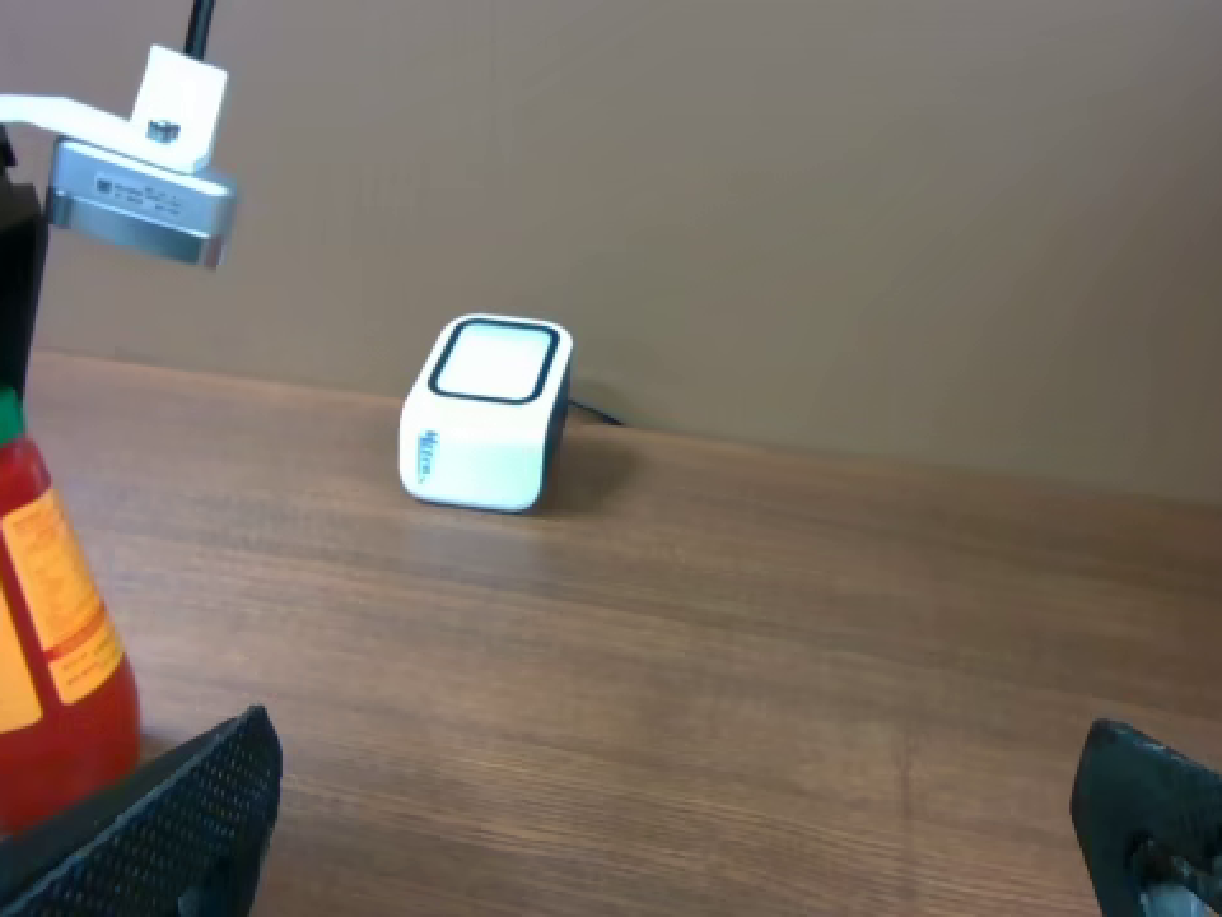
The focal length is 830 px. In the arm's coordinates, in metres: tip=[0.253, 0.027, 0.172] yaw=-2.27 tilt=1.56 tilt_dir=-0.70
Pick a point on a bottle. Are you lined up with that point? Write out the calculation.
Bottle: pixel (8, 653)
Spot straight below the gripper: below the image
Offset right in the image ≈ -0.201 m
Offset up in the image ≈ 0.133 m
Image right, in the arm's axes = (cos(yaw), sin(yaw)) = (cos(-2.27), sin(-2.27)) = (-0.644, -0.765)
Image up, in the arm's axes = (-sin(yaw), cos(yaw)) = (0.765, -0.644)
Move = offset right · image right + offset up · image up = -0.201 · (-0.644, -0.765) + 0.133 · (0.765, -0.644) = (0.231, 0.068) m
Goal = tip + move = (0.253, 0.027) + (0.231, 0.068) = (0.484, 0.095) m
Distance to move = √(0.231² + 0.068²) = 0.241 m
Lined up (within 0.02 m)? 0.241 ≥ 0.02, so no
